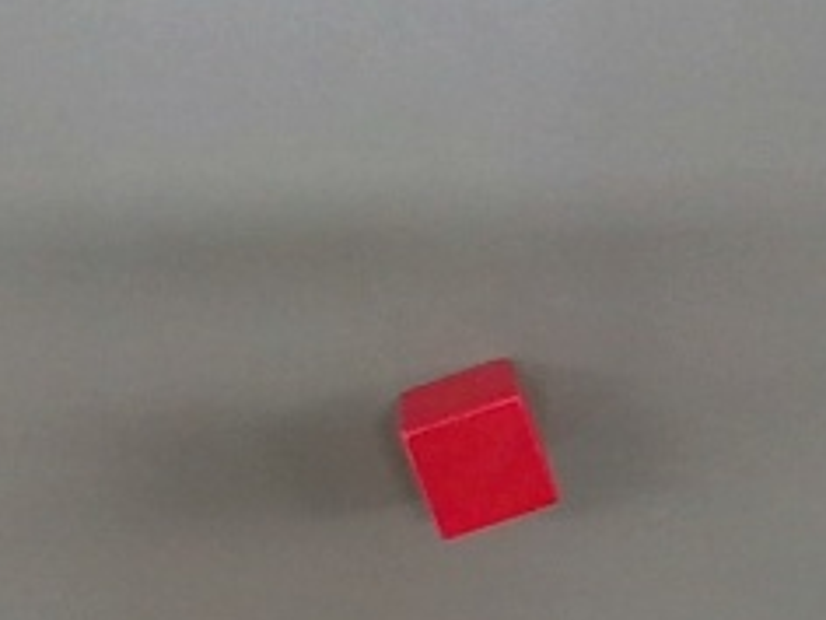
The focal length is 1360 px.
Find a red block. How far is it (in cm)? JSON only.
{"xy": [467, 422], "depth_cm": 51.9}
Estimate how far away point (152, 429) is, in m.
0.570
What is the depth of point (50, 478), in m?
0.576
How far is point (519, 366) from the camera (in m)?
0.561
